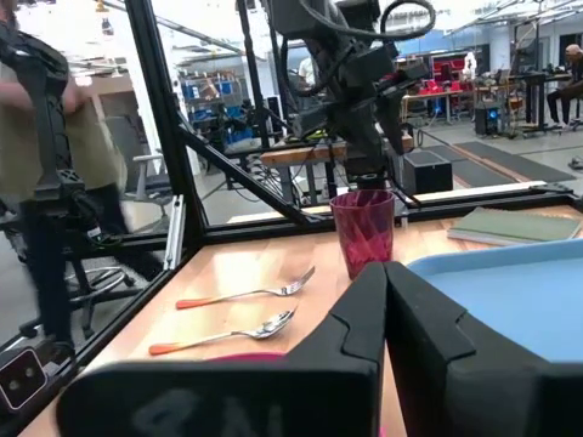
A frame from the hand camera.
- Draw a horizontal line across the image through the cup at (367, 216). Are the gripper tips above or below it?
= below
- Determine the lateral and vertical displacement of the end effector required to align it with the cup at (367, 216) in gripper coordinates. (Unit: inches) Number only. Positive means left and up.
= -0.6, -5.0
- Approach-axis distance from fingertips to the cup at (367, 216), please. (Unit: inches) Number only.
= 15.5
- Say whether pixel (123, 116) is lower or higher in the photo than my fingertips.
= higher
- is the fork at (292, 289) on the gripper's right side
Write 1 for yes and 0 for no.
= 0
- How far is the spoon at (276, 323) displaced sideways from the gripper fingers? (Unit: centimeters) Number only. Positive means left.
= 9.3
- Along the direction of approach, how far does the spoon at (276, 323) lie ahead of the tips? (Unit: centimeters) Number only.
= 28.7
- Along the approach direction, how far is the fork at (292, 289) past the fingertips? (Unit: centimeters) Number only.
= 37.6
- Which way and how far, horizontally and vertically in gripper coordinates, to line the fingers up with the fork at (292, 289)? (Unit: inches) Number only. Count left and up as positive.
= 3.4, -9.0
